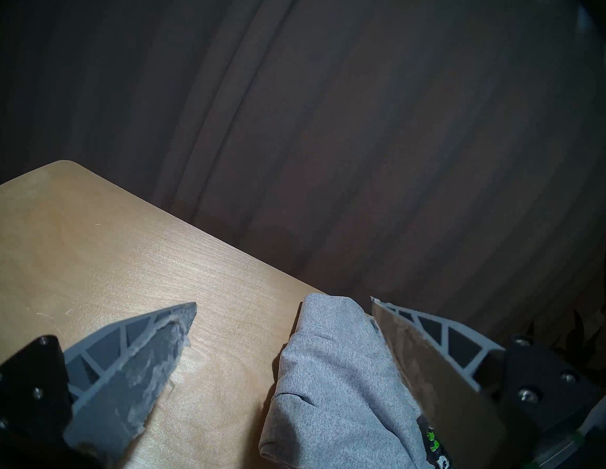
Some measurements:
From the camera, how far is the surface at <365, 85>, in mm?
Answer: 714 millimeters.
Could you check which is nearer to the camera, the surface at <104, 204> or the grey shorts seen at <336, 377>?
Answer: The grey shorts seen at <336, 377>.
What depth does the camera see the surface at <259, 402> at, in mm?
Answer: 202 millimeters.
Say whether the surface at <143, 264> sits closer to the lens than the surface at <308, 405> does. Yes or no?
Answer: No.
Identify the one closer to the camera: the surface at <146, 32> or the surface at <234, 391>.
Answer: The surface at <234, 391>.
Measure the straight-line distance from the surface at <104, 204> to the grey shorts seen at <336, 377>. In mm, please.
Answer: 324 millimeters.
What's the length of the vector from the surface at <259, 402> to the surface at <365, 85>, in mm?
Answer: 804 millimeters.
